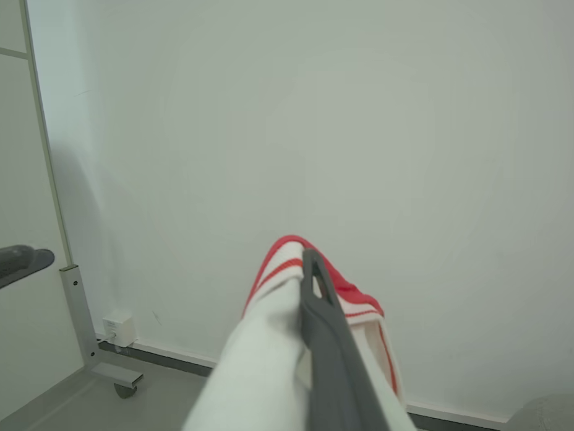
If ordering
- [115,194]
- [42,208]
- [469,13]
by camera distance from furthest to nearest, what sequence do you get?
[115,194], [42,208], [469,13]

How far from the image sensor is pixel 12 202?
0.707m

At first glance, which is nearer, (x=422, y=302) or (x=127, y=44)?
(x=422, y=302)

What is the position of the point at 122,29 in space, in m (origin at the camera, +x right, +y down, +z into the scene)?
(-0.404, -0.454, 0.776)

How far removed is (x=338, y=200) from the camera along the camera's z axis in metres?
0.641

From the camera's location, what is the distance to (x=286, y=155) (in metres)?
0.672

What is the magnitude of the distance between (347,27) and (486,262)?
0.511m

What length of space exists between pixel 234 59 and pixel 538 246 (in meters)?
0.705

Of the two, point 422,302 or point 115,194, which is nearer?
point 422,302

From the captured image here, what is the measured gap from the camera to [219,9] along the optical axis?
2.187 feet

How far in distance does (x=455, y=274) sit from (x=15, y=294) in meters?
0.980

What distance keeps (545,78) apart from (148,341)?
1.185 m

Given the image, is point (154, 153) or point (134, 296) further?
point (134, 296)

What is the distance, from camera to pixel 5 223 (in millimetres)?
692

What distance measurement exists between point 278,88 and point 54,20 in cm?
70.8

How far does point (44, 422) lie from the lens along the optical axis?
752 millimetres

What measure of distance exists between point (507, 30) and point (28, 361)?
47.85 inches

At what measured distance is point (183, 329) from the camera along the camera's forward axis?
893mm

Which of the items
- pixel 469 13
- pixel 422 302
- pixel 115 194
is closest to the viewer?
pixel 469 13

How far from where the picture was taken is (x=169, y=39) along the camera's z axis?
730mm

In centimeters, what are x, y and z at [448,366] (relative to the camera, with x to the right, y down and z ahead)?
(34.6, 32.6, 60.4)

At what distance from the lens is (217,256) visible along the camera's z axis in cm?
79.4

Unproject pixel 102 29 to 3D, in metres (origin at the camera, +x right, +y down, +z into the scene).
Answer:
(-0.468, -0.470, 0.803)
